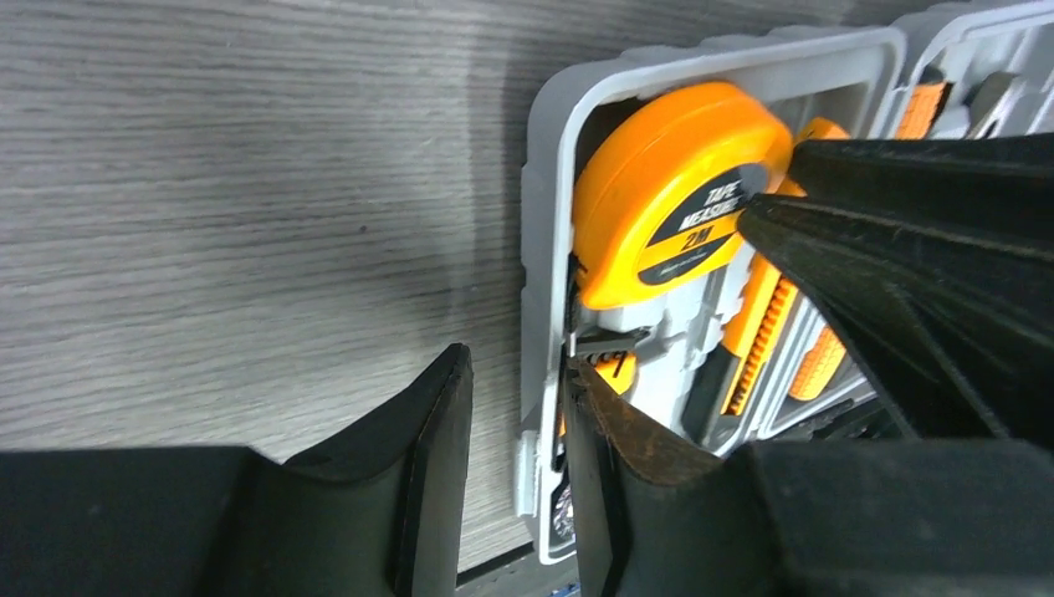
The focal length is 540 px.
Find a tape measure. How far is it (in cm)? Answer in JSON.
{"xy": [696, 152], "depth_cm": 11.3}
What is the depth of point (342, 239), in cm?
12.4
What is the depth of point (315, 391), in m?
0.14
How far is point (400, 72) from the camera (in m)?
0.11
